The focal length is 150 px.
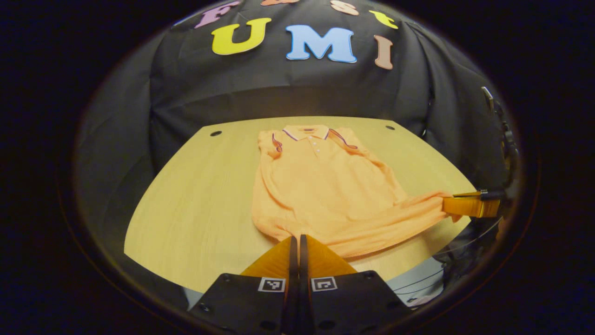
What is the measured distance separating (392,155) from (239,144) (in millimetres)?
540

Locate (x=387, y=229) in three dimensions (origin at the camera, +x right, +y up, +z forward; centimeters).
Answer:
(14.7, -10.6, 19.2)

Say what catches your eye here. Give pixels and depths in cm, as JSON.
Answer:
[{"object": "wooden table", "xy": [195, 209], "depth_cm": 26.0}]

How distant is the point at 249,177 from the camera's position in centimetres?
35.0

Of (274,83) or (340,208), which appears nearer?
(340,208)

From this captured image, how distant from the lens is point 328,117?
2.402 ft

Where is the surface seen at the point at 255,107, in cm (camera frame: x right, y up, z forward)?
(-22.0, 38.2, 68.7)

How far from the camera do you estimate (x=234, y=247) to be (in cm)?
20.2

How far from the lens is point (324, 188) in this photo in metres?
0.315

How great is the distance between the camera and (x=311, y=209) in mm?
267

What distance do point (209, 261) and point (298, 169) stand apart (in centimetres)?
30.3

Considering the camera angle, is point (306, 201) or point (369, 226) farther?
point (306, 201)

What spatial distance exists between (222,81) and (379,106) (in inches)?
35.45

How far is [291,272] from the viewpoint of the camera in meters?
0.076

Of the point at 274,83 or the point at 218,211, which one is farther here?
the point at 274,83

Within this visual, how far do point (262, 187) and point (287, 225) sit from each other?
13.9 cm

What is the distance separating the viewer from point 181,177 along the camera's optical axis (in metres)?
0.347

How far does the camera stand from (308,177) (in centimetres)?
34.6
